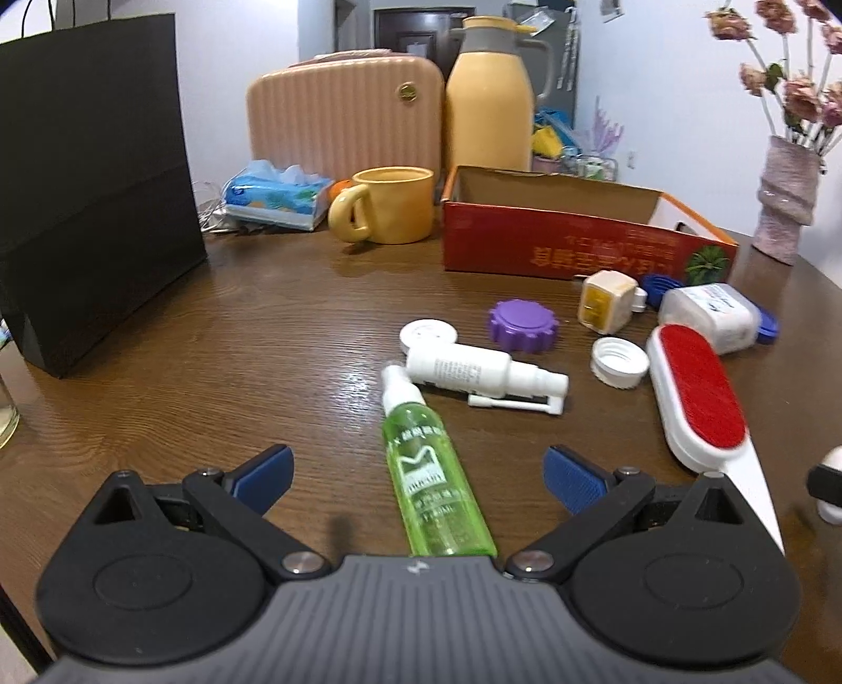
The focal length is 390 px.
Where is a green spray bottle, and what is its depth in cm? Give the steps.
Pixel: (434, 474)
Edges: (391, 480), (457, 454)
Size in pixels = sqrt((457 - 391)^2 + (480 - 454)^2) = 71 px
Actual size ≈ 3.1 cm
Distance = focal length * actual size / size in pixels = 390 * 3.1 / 71 = 17.0 cm
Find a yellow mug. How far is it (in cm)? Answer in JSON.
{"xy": [392, 211], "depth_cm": 41.9}
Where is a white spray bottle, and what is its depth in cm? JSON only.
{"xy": [474, 369], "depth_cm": 22.5}
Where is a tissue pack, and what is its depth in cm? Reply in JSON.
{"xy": [277, 195], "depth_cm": 45.8}
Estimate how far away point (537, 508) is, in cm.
17.5
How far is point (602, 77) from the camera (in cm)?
180.7
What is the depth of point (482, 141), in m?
0.513
